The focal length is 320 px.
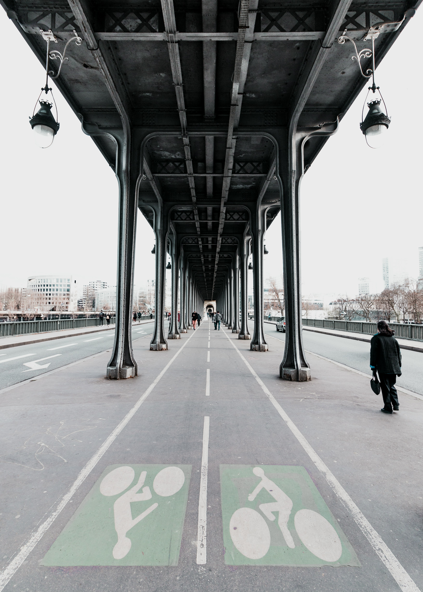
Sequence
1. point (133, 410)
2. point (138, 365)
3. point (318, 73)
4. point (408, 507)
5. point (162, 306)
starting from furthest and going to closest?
point (162, 306), point (138, 365), point (318, 73), point (133, 410), point (408, 507)

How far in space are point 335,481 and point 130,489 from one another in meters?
2.47

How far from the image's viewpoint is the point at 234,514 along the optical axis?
3.30 metres

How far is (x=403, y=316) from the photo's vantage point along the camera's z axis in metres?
55.9

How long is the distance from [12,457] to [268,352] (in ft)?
46.2

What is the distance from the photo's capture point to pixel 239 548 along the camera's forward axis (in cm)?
283

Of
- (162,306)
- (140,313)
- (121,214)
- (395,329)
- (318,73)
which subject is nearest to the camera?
(318,73)

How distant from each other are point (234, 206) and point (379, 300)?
49.1 meters

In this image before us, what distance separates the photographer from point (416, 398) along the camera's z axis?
812cm

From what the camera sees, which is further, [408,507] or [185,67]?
[185,67]

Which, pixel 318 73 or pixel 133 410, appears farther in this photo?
pixel 318 73

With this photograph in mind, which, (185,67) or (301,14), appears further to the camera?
(185,67)

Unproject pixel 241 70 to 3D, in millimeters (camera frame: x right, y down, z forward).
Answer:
(724, -5528, 7957)

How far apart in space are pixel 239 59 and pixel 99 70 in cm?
355

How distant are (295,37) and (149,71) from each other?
13.7 ft

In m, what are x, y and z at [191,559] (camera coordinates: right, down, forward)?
(-0.17, 2.20, 2.71)

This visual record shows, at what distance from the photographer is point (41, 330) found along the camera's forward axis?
27578mm

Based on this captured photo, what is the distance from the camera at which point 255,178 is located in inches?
683

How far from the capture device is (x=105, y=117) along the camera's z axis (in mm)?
10602

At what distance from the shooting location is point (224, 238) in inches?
1174

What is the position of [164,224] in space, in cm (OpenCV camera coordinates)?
(-280, -423, 1919)

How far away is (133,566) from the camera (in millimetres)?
2627

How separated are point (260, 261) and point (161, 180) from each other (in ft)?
23.8
